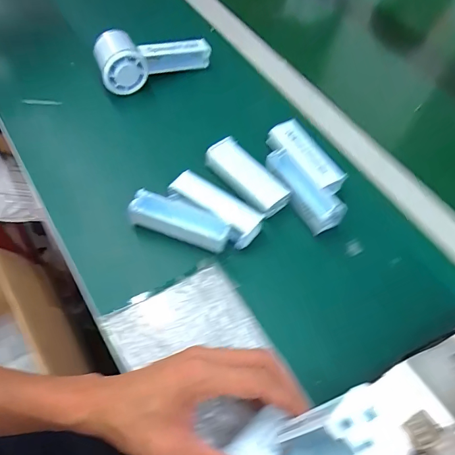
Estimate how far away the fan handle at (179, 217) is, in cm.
40.0
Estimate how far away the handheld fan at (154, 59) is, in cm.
51.0
